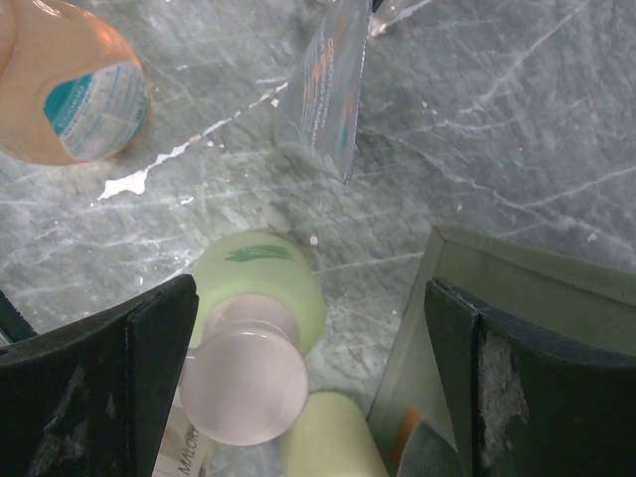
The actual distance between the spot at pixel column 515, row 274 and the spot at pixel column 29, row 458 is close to 0.25 m.
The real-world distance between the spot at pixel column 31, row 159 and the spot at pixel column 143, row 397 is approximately 0.17 m.
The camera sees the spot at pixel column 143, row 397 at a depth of 0.11 m.
